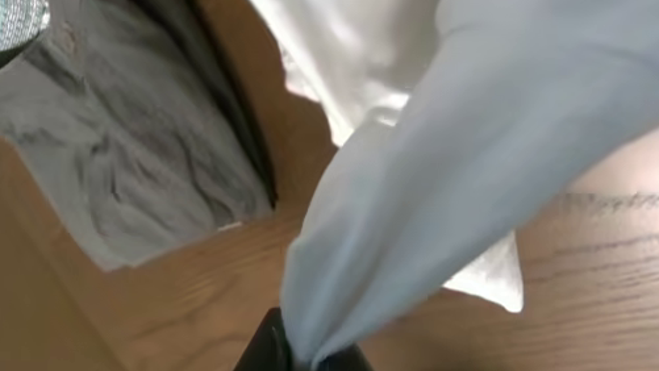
Question: The cloth at x=497, y=86 is how far from the camera, in m? Just the number.
Answer: 0.183

Question: The trousers at x=129, y=138 is how far from the camera, in m? Just the number.
Answer: 0.268

Question: The surface at x=121, y=332 is how far from the camera, in m? Just the number.
Answer: 0.628

Question: The surface at x=284, y=370 is how far from the camera, in m? Just the number.
Answer: 0.073

Question: The surface at x=112, y=158 is how far from the camera, in m? Just the number.
Answer: 0.328

Question: The surface at x=150, y=21 is how far from the camera, in m? Just the number.
Answer: 0.256

